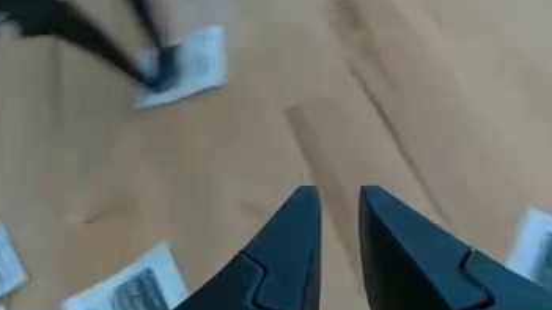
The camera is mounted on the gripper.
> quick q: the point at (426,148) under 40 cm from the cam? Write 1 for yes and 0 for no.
1
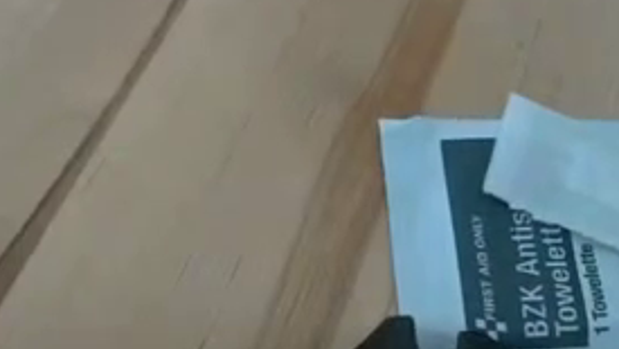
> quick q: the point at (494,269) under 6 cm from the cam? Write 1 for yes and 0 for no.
0
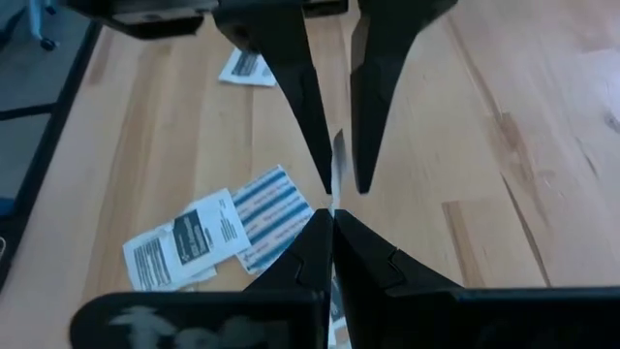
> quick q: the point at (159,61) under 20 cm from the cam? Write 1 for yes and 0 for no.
0
